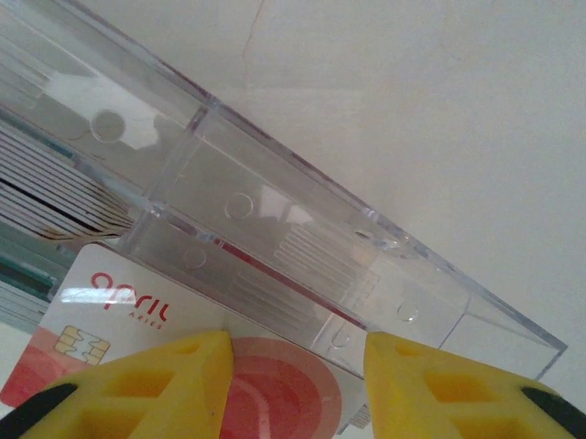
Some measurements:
### The chip near 82,345 and the spot at 234,222: which of them is farther from the lens?
The spot at 234,222.

### How far off is the spot at 479,20 from whoever took this picture?
6.5 inches.

### How far is the spot at 155,315 from where the picture was taken?
3.5 inches.

### Depth of the spot at 557,220 from the viewer?
7.8 inches.

### From the camera's point of view, is the spot at 351,77 more than 10 inches away? Reply YES or NO.
NO.

### Which one's nearer, the spot at 43,213 or the spot at 490,155?
The spot at 43,213.

### Can you measure the spot at 490,155 to the chip near 82,345?
7.5 inches.

### If I drew a straight line from the spot at 155,315 to the spot at 557,220, how long would it be?
8.4 inches.

